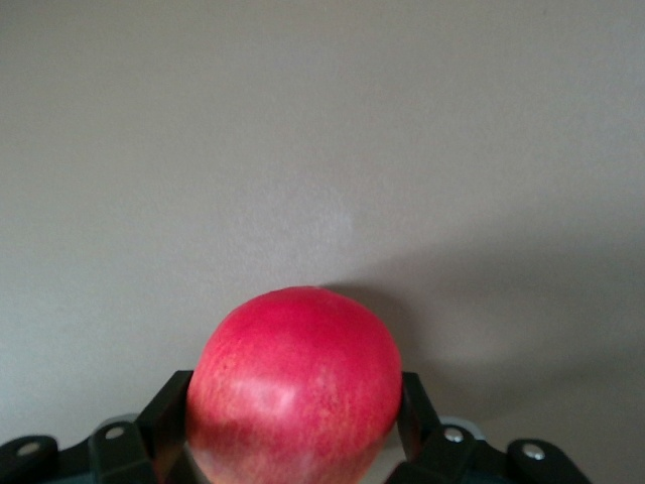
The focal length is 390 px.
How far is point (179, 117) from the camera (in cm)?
20.2
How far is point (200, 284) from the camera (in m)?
0.196
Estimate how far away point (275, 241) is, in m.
0.187
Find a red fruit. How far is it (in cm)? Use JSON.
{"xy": [294, 398], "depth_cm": 11.4}
